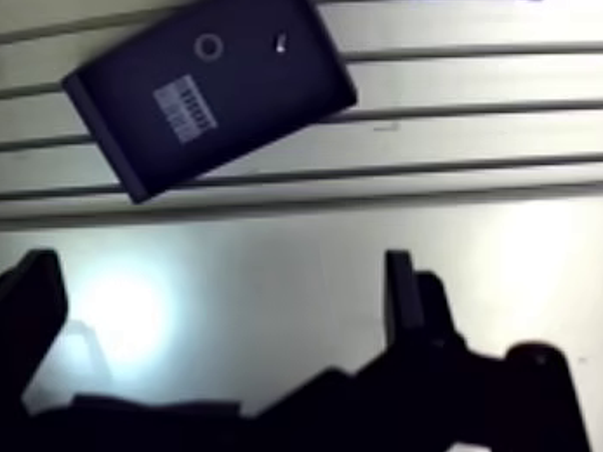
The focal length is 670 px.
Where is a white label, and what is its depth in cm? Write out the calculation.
Pixel: (181, 103)
Opposite edges: (170, 82), (199, 135)
Size in pixels = sqrt((199 - 170)^2 + (135 - 82)^2) = 60 px
Physical size: about 5.1 cm
Depth = focal length * physical size / size in pixels = 670 * 5.1 / 60 = 56.9 cm
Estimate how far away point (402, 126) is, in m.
0.549
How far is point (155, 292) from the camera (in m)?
0.609
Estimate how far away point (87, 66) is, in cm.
50.7
